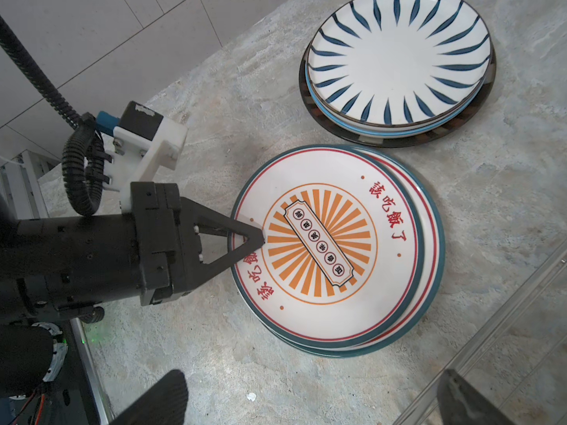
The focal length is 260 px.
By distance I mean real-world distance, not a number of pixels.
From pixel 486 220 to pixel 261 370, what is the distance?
0.263 m

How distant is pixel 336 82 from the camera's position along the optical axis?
12.87 inches

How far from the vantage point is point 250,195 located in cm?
28.4

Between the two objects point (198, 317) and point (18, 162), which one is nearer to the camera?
point (198, 317)

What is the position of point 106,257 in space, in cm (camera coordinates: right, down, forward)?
(-10.9, 2.7, 17.2)

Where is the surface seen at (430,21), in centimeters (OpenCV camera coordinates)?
(18.0, -21.7, 32.8)

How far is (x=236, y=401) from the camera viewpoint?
0.244 meters

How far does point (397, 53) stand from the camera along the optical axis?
0.324 meters

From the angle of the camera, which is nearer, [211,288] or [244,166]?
[211,288]

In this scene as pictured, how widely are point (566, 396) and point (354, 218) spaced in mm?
217

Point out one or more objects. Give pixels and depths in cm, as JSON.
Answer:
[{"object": "black-striped plate", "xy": [398, 54], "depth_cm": 32.2}]

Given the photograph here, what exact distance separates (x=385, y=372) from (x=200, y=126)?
364 millimetres

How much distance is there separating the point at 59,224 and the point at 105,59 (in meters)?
0.367

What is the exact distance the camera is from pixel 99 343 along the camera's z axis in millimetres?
302

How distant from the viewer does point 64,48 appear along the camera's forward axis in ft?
1.334

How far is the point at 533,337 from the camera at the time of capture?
204mm

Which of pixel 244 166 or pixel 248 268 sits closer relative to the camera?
pixel 248 268

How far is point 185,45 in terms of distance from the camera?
481mm
